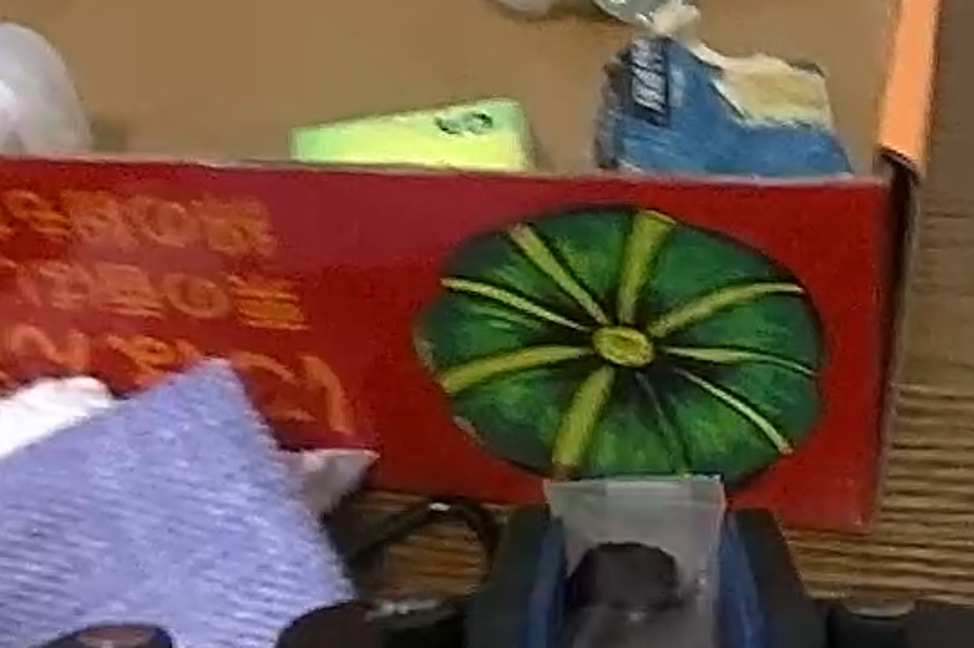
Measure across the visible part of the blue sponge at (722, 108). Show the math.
Physical size ≈ 4.7 cm
Edge pixels: (598, 100), (829, 116)
Size in pixels = sqrt((829 - 598)^2 + (116 - 100)^2) = 232 px
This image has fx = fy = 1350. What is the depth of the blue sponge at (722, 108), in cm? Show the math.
Depth = focal length * physical size / size in pixels = 1350 * 4.7 / 232 = 27.3 cm
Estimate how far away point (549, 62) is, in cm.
34.1
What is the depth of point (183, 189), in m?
0.188
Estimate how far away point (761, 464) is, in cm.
20.2
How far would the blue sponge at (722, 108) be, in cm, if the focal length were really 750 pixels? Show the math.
Depth = focal length * physical size / size in pixels = 750 * 4.7 / 232 = 15.2 cm
